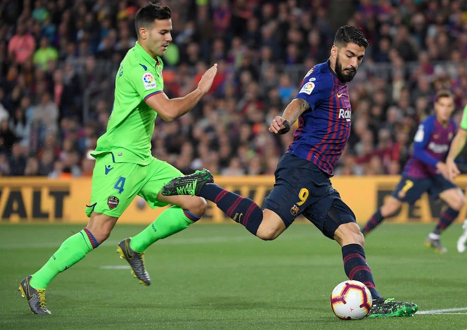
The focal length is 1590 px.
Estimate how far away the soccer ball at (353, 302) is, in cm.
1145.3
